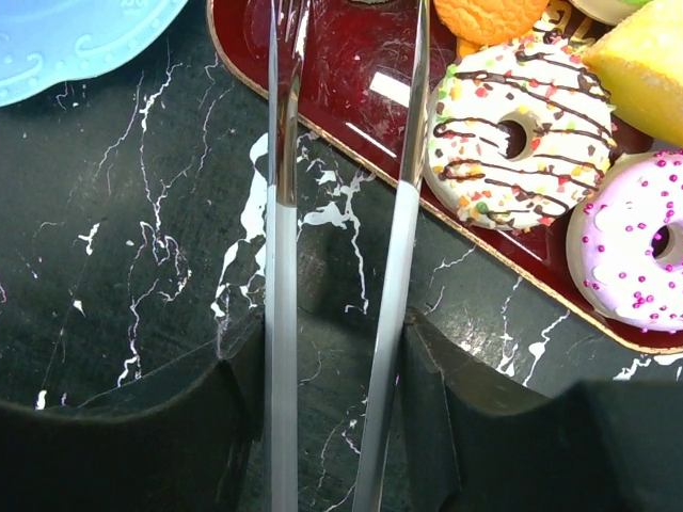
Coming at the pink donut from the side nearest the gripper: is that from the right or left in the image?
left
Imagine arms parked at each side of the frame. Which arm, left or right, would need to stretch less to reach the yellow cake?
right
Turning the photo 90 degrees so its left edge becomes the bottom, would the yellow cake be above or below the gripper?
above
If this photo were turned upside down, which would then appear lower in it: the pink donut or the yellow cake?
the yellow cake
